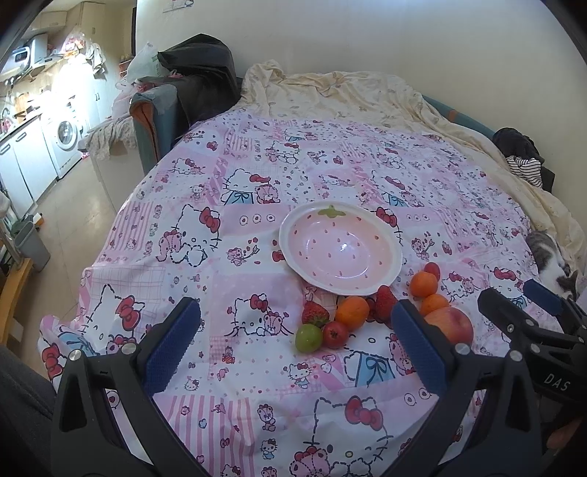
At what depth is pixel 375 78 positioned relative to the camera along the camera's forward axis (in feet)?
4.01

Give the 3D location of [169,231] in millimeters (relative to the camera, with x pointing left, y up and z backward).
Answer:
(199, 7, -320)

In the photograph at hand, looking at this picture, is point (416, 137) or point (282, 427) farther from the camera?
point (416, 137)

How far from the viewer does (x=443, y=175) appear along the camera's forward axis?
596mm

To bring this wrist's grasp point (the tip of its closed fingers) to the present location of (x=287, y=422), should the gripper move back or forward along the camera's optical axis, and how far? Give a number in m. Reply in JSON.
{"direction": "forward", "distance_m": 0.022}

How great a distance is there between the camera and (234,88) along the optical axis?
101.4 cm

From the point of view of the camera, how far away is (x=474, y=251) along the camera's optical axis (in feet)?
1.17

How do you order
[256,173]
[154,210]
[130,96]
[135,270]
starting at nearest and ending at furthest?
[135,270] < [154,210] < [256,173] < [130,96]

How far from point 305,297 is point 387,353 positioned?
0.422 ft

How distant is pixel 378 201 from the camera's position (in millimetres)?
433

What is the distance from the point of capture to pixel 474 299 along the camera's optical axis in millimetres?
276

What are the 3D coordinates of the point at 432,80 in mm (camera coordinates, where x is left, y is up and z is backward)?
(-979, 1096, -1096)

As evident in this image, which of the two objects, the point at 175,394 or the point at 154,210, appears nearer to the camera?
the point at 175,394

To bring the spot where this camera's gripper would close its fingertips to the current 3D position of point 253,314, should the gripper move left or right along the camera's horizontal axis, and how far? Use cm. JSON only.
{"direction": "left", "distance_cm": 4.8}

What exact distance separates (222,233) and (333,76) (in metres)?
1.41

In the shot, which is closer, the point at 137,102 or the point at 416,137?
the point at 137,102

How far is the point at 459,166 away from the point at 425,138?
0.27m

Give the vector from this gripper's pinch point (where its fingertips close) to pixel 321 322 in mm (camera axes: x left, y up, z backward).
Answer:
(-31, -64, -114)

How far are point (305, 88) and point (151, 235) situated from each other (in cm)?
129.6

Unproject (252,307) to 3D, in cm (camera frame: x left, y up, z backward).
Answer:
(5.0, -8.5, -25.4)

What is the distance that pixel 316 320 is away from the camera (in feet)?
0.80

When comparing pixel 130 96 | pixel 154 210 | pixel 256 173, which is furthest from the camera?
pixel 130 96

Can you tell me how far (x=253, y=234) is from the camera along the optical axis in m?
0.35

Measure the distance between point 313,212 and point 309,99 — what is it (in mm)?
1020

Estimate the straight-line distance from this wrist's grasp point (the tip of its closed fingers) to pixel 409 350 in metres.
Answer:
0.07

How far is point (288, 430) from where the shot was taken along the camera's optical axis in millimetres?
148

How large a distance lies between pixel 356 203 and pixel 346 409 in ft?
1.19
